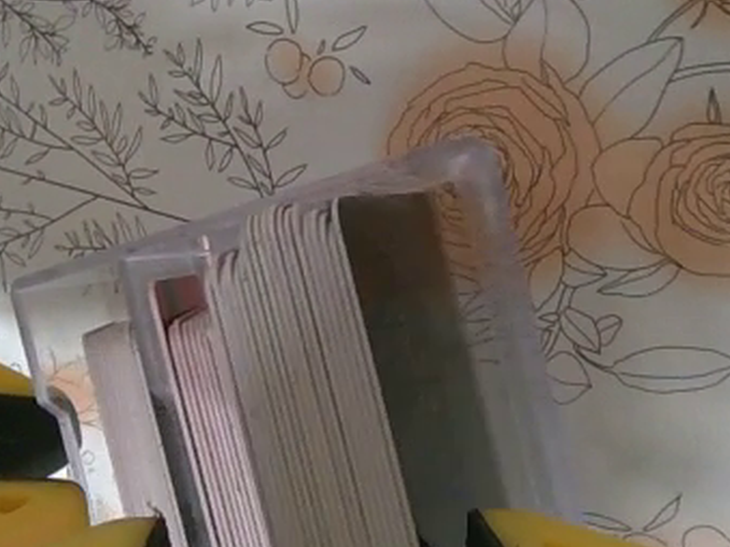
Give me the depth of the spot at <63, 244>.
21 centimetres

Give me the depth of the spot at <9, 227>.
21 centimetres

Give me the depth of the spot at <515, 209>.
16 centimetres

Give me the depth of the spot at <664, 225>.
15 centimetres

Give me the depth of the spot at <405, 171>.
17 centimetres

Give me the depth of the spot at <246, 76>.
18 centimetres

